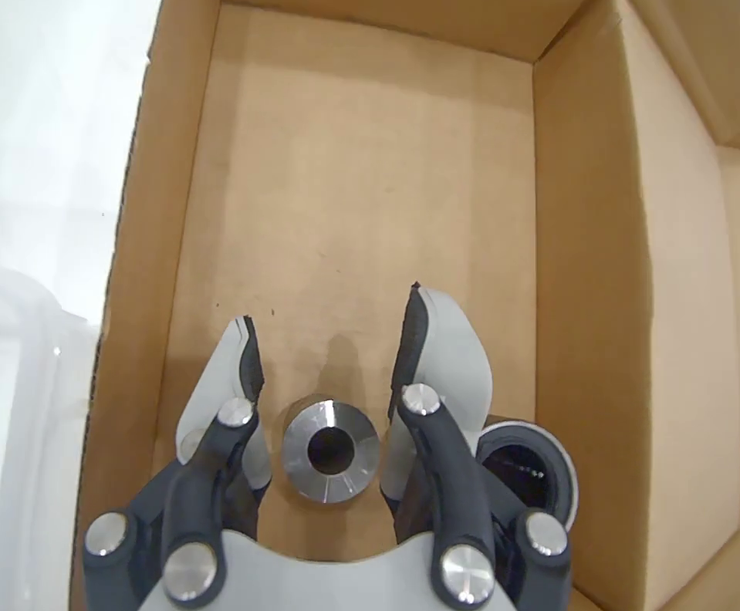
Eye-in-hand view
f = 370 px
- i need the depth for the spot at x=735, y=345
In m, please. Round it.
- 0.28 m
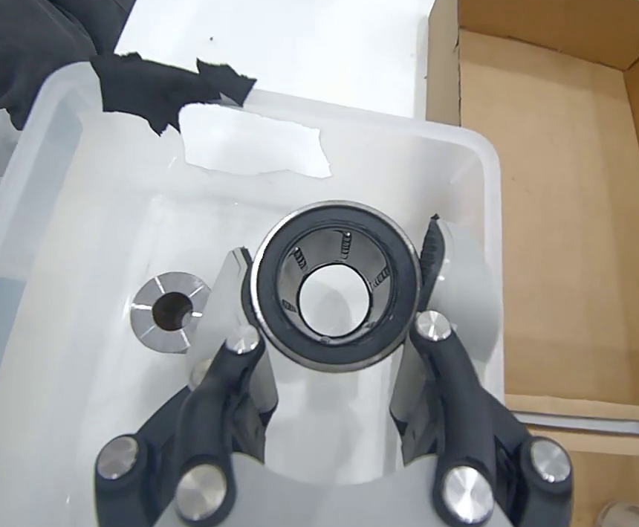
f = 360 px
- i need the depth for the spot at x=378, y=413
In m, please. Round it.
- 0.22 m
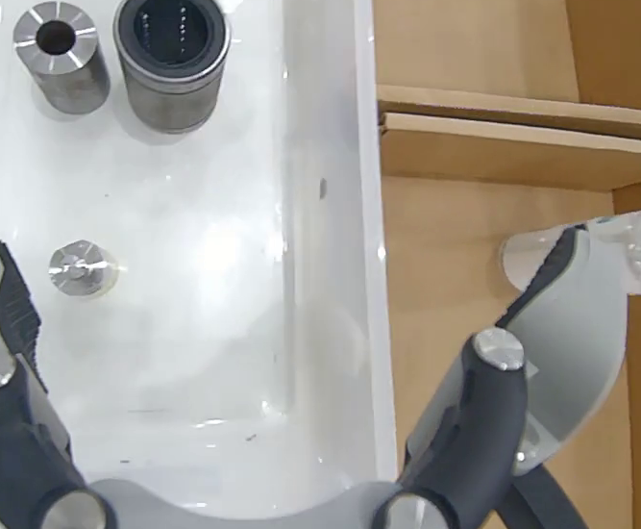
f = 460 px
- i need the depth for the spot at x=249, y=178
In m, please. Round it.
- 0.27 m
